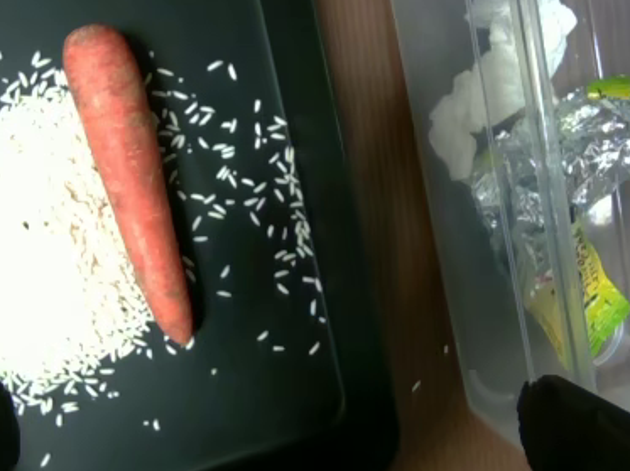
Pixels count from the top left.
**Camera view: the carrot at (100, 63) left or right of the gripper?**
Should be left.

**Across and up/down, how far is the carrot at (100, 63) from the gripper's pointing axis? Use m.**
It's 0.064 m to the left and 0.031 m up in the gripper's frame.

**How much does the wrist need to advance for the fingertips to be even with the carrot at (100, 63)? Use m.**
0.149 m or so.

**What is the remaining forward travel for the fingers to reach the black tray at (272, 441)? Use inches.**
4.7 in more.

